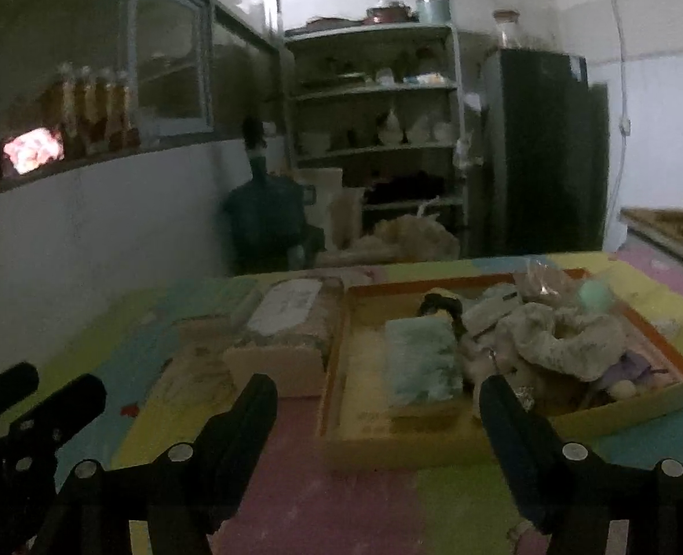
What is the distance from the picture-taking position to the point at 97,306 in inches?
21.03

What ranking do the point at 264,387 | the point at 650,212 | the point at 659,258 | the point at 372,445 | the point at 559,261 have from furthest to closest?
the point at 650,212, the point at 659,258, the point at 559,261, the point at 372,445, the point at 264,387

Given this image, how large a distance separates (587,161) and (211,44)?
1998mm

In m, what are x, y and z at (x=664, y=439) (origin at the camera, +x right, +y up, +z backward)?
(0.231, -0.119, -0.157)

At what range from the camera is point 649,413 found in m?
0.173

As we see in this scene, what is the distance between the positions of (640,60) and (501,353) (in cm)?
201.7

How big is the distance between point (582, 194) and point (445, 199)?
2.761 ft

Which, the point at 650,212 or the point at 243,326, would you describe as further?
the point at 650,212

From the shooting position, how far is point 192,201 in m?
0.926

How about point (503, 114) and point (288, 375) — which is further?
point (503, 114)

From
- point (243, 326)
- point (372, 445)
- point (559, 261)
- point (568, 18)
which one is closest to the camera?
point (372, 445)

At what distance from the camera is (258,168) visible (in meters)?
1.085

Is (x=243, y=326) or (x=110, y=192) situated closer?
(x=243, y=326)

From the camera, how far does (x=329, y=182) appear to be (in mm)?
1426

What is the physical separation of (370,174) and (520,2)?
1.730 meters

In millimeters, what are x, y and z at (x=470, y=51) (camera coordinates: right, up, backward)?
(809, 1520, -1914)

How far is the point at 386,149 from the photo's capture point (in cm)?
192.9

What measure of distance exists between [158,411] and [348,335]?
20.9cm

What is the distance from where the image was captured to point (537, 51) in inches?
54.74

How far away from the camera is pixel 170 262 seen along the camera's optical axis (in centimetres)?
80.1

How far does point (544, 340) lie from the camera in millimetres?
208

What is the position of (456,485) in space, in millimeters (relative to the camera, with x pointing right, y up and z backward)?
(68, -130, -187)

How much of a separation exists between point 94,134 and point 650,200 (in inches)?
87.47
